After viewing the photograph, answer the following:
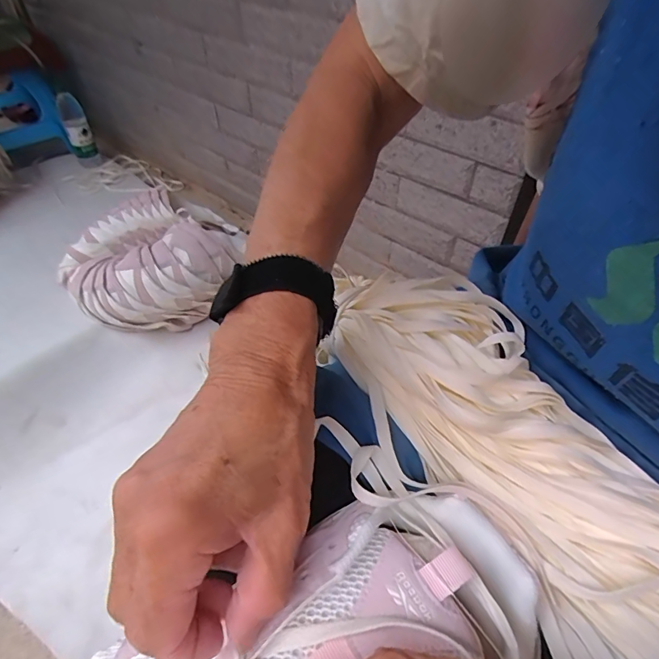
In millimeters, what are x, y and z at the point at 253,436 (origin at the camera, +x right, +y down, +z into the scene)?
(-29, 42, 168)

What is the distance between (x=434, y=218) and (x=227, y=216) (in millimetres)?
711

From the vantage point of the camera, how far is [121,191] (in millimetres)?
1318

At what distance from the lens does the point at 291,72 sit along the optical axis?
2.589 feet

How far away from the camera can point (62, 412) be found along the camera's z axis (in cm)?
76.8

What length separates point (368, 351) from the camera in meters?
0.291

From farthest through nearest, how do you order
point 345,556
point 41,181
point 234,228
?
point 41,181 → point 234,228 → point 345,556

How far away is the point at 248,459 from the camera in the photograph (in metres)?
0.163

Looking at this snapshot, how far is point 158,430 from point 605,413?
0.750 m

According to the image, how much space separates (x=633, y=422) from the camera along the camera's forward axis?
0.780 feet

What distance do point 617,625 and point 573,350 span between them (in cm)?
13.7

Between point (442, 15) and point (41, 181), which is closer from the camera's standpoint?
point (442, 15)

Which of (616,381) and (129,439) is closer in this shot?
(616,381)

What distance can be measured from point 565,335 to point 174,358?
768 mm

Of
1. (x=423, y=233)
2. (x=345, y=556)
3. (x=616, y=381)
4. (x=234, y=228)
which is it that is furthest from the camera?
(x=234, y=228)

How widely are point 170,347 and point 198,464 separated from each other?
2.534ft

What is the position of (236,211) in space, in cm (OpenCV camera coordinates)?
(-26.7, -34.0, 124.1)

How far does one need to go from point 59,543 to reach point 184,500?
66.4cm

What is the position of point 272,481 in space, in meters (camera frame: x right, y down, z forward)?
(-0.022, 0.059, 0.167)

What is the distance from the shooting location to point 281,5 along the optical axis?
2.286 ft

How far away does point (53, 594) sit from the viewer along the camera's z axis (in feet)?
1.957

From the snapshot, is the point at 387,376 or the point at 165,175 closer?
the point at 387,376

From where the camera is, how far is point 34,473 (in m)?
0.711
